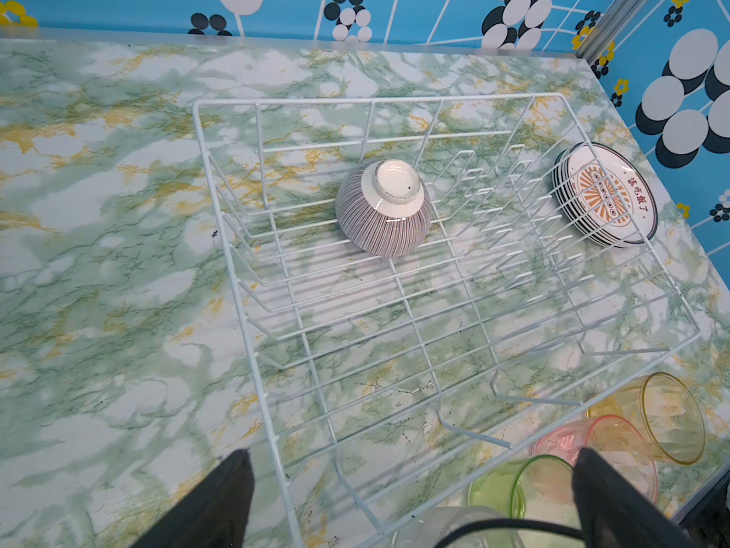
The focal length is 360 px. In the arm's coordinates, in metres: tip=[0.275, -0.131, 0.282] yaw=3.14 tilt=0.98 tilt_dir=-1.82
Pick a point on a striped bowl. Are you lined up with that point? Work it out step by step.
Striped bowl: at (384, 202)
Spot straight below the gripper: (306, 462)
Gap right in the picture ≈ 0.044 m
Gap up in the picture ≈ 0.221 m
Picture right, in the arm's axes = (cos(yaw), sin(yaw)) = (cos(3.14), sin(3.14)) = (-1.000, 0.002)
Picture up, in the arm's axes = (-sin(yaw), cos(yaw)) = (-0.002, -1.000)
Move = gap right × picture right + gap up × picture up = 0.044 × (-1.000, 0.002) + 0.221 × (-0.002, -1.000) = (-0.044, -0.221) m
Goal = tip + move = (0.275, -0.131) + (-0.044, -0.221) = (0.231, -0.352) m
Length of the move = √((-0.044)² + (-0.221)²) = 0.225 m
Lined up (within 0.02 m)? 0.225 ≥ 0.02, so no
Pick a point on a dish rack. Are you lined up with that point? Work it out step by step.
Dish rack: at (422, 359)
Spot straight below the gripper: (306, 462)
Gap right in the picture ≈ 0.115 m
Gap up in the picture ≈ 0.094 m
Picture right, in the arm's axes = (cos(yaw), sin(yaw)) = (cos(3.14), sin(3.14)) = (-1.000, 0.002)
Picture up, in the arm's axes = (-sin(yaw), cos(yaw)) = (-0.002, -1.000)
Move = gap right × picture right + gap up × picture up = 0.115 × (-1.000, 0.002) + 0.094 × (-0.002, -1.000) = (-0.115, -0.094) m
Goal = tip + move = (0.275, -0.131) + (-0.115, -0.094) = (0.160, -0.225) m
Length of the move = √((-0.115)² + (-0.094)²) = 0.149 m
Lined up (within 0.02 m)? 0.149 ≥ 0.02, so no
